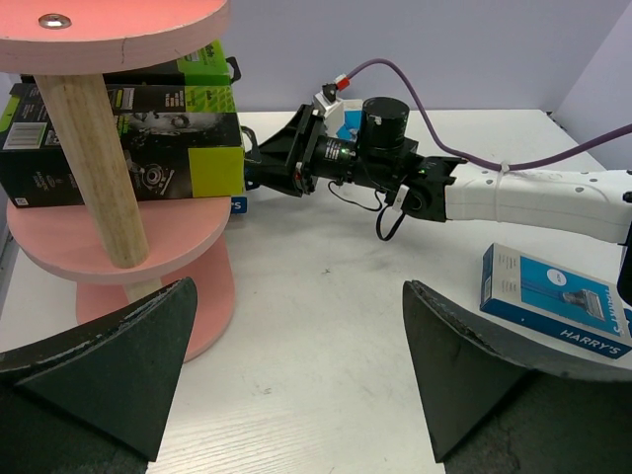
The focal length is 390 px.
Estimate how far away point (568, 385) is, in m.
0.05
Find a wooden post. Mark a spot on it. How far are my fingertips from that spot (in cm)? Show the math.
Where the fingertips would meet: at (300, 286), depth ≈ 14.9 cm
Wooden post: at (75, 99), depth ≈ 18.4 cm
Ahead = object depth − fingertip depth = 18.4 − 14.9 = 3.5 cm
Right of the fingertips ≈ -10.9 cm
Down from the fingertips ≈ -8.5 cm
Straight-line distance = √(ahead² + right² + down²) = √(3.5² + (-10.9)² + (-8.5)²) = 14.3 cm
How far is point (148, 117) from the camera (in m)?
0.32
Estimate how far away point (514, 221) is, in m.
0.44
